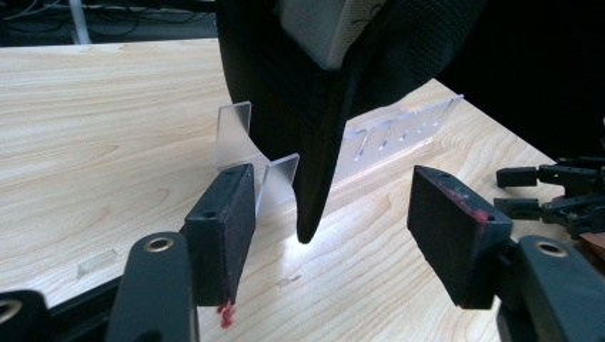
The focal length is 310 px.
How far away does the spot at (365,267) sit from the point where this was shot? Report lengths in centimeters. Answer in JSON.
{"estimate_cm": 25.1}
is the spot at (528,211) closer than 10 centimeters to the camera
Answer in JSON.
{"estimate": false}
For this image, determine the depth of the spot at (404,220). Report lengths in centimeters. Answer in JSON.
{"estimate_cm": 29.7}
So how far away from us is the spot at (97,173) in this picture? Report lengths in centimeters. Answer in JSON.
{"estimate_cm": 24.4}
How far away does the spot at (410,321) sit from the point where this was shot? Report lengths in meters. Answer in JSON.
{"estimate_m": 0.229}
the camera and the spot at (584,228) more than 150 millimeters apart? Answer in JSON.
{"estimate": true}
